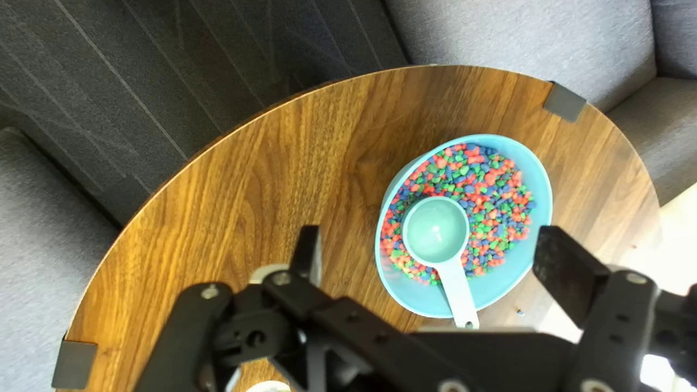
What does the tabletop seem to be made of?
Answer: Wood or wood veneer
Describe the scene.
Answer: A round-edged wooden table holds a light blue bowl filled with small red, green and blue pieces, with a pale teal scoop resting on top. Black gripper parts reach in from the bottom of the view. Grey upholstered seats and a dark carpet surround the table.
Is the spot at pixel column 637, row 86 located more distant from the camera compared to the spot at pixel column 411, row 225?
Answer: yep
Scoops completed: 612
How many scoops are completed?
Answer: 612 scoops have been completed.
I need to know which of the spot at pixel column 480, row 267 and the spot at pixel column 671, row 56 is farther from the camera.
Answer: the spot at pixel column 671, row 56
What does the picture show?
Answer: A robot gripper is over a wooden table with a light blue bowl of colorful small pieces and a scoop in it.
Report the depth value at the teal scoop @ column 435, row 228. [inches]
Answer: 14.3 inches
